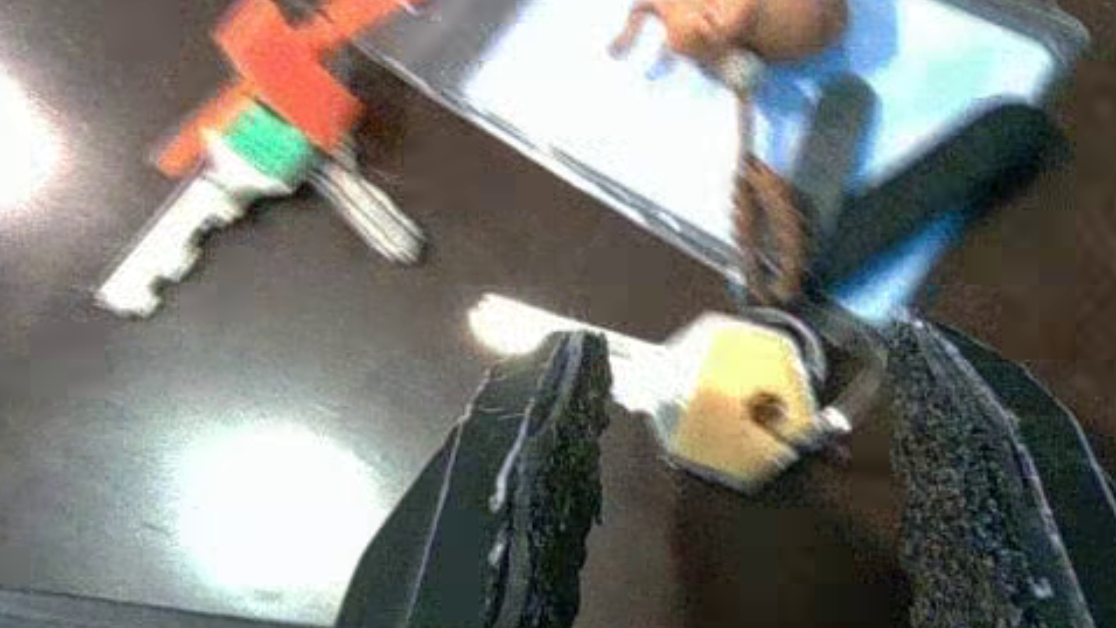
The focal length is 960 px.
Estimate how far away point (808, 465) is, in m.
0.126
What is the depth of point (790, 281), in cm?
12.6
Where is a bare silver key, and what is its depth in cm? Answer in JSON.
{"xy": [225, 187], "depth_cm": 15.5}
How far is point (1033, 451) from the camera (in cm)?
7.9
